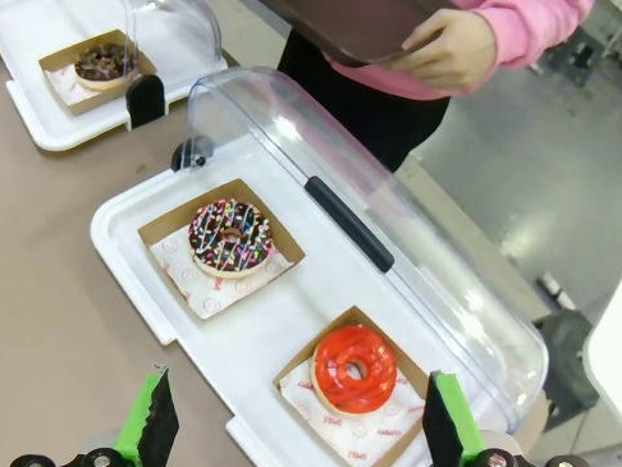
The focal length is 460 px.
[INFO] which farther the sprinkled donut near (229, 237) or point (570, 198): Point (570, 198).
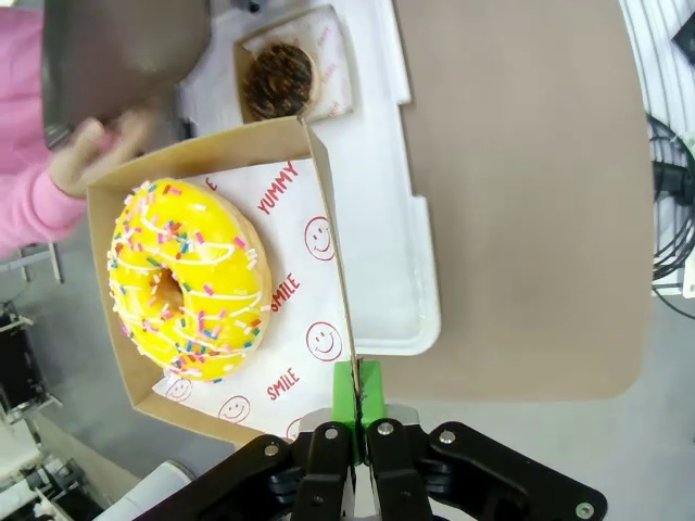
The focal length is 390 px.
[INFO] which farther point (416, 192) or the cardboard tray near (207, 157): Point (416, 192).
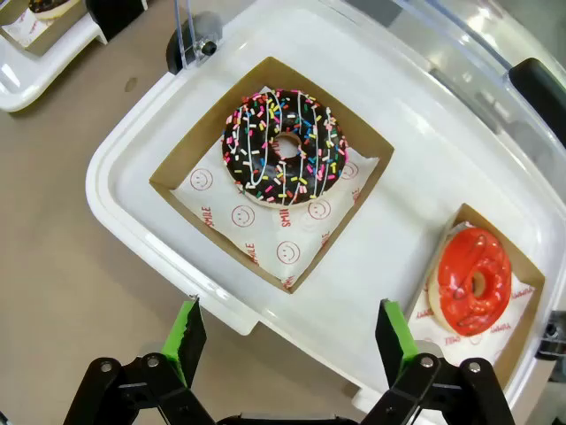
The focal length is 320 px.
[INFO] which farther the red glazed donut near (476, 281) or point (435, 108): Point (435, 108).
